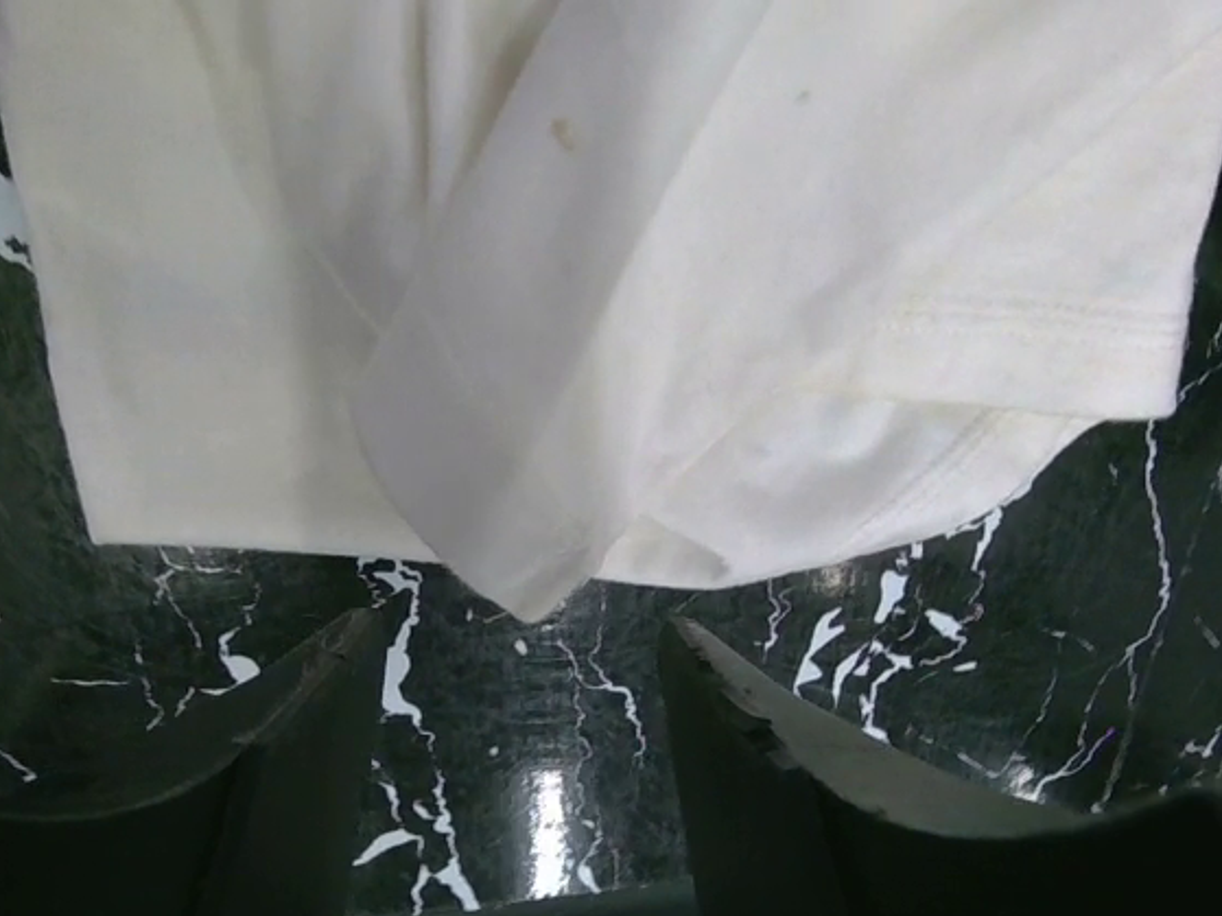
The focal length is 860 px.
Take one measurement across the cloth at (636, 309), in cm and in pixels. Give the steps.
True size ≈ 21.6 cm
Endpoints: (44, 309), (1185, 309)
Size in the image = 1185 - 44 = 1141 px
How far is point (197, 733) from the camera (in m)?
0.091
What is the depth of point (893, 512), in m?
0.180
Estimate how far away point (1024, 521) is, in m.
0.211
